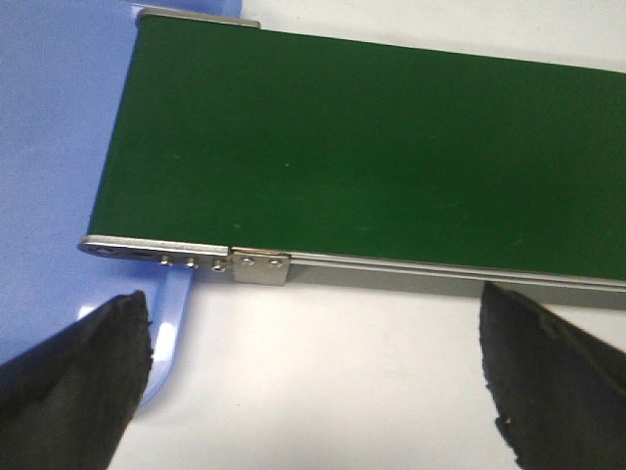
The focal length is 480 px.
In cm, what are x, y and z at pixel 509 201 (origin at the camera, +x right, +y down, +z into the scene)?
(11.8, -0.7, 29.0)

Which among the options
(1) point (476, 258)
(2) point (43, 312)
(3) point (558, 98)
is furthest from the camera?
(3) point (558, 98)

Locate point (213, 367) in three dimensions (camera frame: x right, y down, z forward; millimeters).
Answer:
(-61, 95, 295)

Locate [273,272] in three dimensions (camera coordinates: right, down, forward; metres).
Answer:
(-0.024, 0.035, 0.285)

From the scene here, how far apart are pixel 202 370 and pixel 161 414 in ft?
0.107

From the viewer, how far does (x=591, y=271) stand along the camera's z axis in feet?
0.914

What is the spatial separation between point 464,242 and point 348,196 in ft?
0.234

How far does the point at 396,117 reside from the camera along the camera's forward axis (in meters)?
0.303

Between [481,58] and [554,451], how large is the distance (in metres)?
0.290

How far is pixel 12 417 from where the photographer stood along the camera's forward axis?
6.4 cm

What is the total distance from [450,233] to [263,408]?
0.500 ft

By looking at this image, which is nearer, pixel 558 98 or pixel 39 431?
pixel 39 431

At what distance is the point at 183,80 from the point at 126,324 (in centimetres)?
23.3

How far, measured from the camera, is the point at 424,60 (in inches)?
12.59

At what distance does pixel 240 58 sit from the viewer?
308 millimetres

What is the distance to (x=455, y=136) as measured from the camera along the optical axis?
302 mm

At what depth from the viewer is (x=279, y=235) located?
26.4cm

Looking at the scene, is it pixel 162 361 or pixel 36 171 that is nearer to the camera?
pixel 162 361

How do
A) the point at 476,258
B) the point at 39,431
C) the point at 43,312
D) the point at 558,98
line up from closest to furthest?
the point at 39,431 → the point at 476,258 → the point at 43,312 → the point at 558,98

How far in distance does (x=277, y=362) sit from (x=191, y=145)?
143 mm

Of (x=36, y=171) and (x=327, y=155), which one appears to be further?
(x=36, y=171)

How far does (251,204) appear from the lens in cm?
27.0

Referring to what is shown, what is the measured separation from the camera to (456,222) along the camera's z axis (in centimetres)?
28.1
